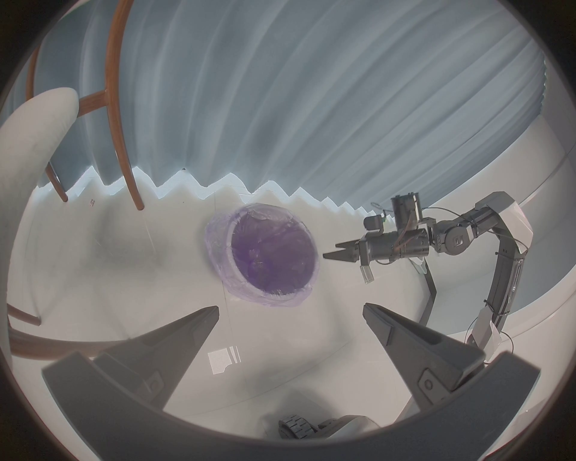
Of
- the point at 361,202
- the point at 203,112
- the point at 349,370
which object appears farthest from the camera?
the point at 361,202

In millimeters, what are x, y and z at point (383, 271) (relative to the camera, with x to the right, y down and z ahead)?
(718, 301, 1043)

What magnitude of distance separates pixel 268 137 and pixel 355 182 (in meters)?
0.579

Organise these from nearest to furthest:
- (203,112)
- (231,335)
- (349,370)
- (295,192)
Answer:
(203,112) → (231,335) → (349,370) → (295,192)

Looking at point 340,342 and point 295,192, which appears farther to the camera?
point 295,192

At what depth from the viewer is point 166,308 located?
365 millimetres

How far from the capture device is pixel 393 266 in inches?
45.97

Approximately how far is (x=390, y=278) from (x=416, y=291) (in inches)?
24.16

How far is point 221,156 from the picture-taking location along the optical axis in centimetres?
48.3

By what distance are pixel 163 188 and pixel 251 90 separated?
475mm

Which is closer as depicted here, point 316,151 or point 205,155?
point 205,155

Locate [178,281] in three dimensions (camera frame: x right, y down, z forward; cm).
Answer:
(-34.9, 15.8, 42.0)

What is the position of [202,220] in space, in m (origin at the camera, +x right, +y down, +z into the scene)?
(-0.325, -0.040, 0.544)

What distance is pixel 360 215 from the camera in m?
1.209

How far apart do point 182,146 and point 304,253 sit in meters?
0.530

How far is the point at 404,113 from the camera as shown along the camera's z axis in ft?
1.442

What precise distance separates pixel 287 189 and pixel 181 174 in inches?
19.72

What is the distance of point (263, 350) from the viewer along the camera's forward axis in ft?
1.437

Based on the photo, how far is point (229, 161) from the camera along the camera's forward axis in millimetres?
535

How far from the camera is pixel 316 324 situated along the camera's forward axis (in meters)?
0.574

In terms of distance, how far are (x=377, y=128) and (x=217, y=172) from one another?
67.1cm

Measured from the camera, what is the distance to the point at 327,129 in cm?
53.2

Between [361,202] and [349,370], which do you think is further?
[361,202]
